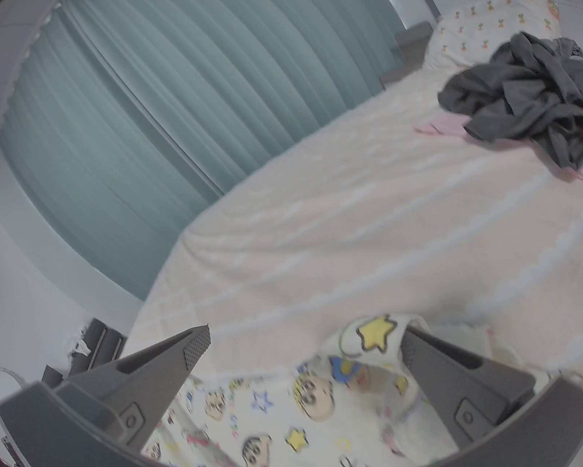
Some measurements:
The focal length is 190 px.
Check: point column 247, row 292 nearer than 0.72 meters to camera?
Yes.
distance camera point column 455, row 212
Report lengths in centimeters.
16.8
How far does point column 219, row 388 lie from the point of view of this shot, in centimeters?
19.1
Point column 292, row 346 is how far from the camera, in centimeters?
18.6
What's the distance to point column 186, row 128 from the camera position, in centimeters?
95.5
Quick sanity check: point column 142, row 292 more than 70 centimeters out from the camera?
Yes.
